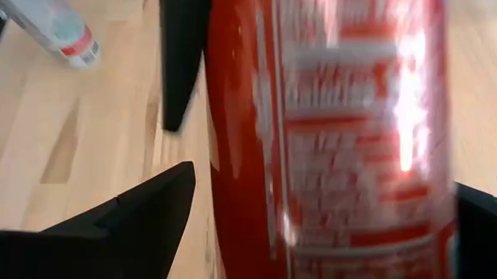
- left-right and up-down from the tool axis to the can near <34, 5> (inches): 10.3 left, then 2.9 up
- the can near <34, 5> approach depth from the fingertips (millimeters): 212
